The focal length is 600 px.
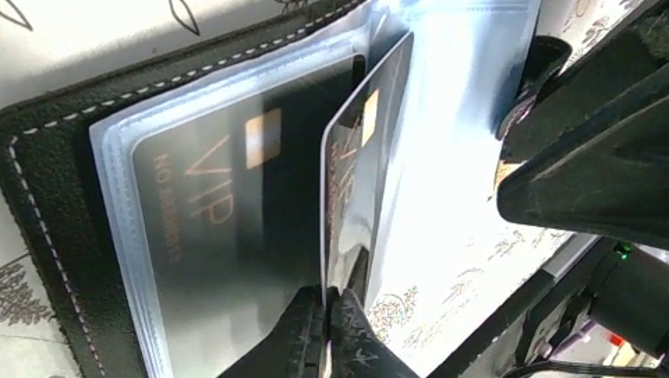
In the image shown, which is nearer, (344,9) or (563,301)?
(344,9)

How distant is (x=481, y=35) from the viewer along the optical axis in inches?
6.48

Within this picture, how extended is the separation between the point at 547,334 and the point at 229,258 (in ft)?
1.077

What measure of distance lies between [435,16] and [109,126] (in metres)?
0.085

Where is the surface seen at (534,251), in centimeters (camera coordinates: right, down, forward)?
(11.0, 3.5, 32.7)

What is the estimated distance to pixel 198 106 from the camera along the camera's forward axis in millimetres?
105

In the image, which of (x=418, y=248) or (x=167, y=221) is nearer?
(x=167, y=221)

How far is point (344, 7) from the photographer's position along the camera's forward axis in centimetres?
12.5

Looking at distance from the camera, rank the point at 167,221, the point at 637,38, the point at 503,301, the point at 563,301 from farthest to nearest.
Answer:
1. the point at 563,301
2. the point at 503,301
3. the point at 637,38
4. the point at 167,221

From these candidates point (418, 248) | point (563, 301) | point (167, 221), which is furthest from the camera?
point (563, 301)

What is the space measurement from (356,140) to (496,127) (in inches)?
3.21

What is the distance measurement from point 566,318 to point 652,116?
29.7 cm

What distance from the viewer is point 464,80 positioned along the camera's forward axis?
0.170 meters

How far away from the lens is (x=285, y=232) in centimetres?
13.9

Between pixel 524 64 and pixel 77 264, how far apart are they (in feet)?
0.484

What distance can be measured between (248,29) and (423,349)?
0.642 ft

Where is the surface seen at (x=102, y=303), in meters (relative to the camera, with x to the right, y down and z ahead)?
(-0.044, 0.022, 0.111)

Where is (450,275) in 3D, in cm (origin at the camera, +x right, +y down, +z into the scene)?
(4.9, 3.6, 25.0)

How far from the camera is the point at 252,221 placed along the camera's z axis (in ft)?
0.423

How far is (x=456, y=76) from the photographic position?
166 millimetres

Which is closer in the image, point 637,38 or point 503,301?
point 637,38

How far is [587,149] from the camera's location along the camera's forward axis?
0.158 metres

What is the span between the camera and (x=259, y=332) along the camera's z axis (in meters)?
0.152
